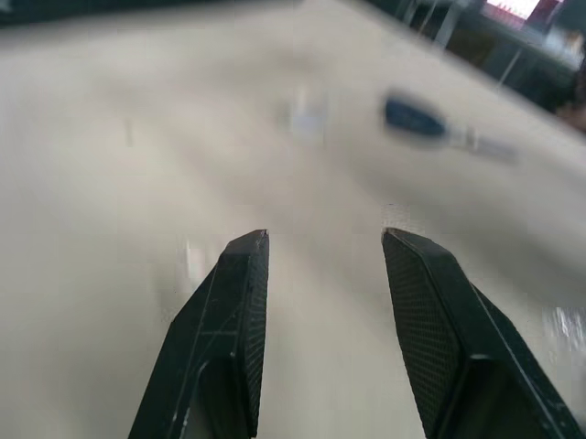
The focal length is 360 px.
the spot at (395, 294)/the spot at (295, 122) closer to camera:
The spot at (395, 294)
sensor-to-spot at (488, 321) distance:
6.3 cm
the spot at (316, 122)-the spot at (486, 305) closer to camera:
The spot at (486, 305)
